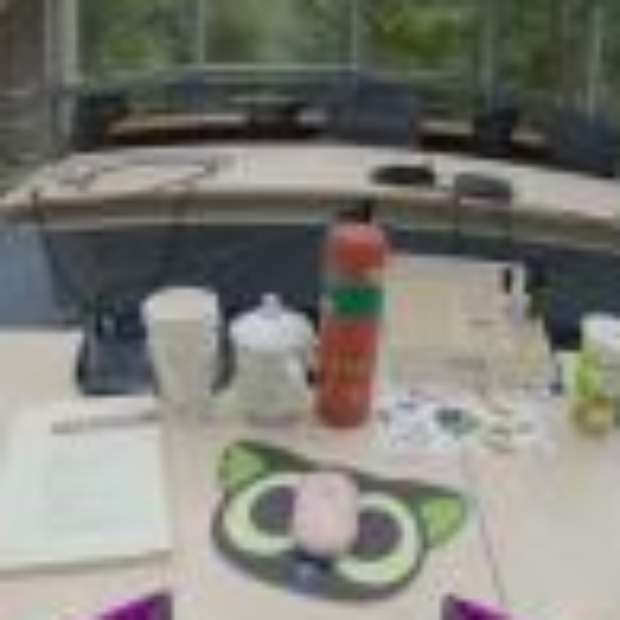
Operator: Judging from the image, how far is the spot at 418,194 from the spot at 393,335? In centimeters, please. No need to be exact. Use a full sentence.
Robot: As the crow flies, the spot at 418,194 to the spot at 393,335 is 105cm.
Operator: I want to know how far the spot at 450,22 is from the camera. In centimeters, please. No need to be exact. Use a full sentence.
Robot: The spot at 450,22 lies at roughly 465cm from the camera.
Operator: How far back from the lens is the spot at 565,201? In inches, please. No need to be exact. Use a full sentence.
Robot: The distance between the lens and the spot at 565,201 is 70in.
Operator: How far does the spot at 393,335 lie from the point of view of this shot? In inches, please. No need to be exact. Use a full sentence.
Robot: The spot at 393,335 appears at a camera distance of 28in.
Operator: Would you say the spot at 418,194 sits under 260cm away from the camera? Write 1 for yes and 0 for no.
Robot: 1
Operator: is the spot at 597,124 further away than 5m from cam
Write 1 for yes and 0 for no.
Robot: 0
